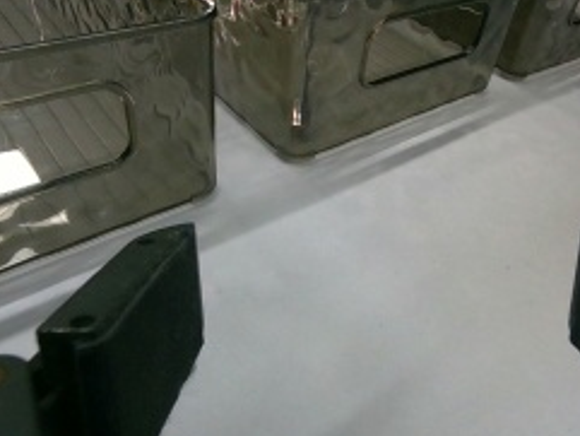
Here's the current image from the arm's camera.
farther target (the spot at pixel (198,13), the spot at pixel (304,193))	spot at pixel (304,193)
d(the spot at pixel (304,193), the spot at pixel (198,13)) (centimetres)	8.3
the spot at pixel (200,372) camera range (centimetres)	16.4
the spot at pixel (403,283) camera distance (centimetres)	19.4
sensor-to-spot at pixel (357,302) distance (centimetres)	18.6
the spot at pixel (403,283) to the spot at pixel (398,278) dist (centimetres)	0.3
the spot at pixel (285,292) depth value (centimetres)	18.8
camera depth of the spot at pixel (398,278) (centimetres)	19.5
